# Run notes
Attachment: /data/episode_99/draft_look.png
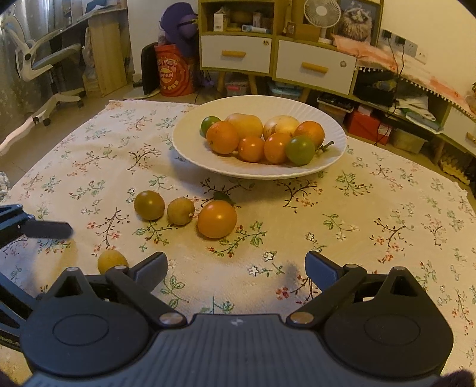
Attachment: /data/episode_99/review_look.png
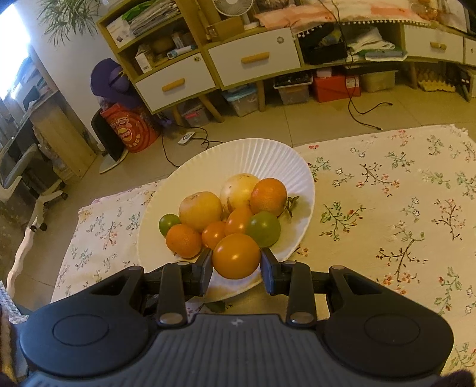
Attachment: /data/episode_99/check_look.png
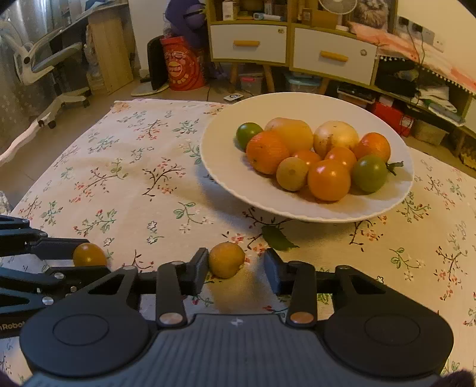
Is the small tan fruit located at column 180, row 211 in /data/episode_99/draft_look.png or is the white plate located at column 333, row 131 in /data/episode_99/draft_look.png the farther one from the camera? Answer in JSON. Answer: {"value": "white plate"}
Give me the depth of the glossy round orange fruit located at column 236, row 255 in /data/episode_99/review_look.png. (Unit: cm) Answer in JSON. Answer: {"value_cm": 13.5}
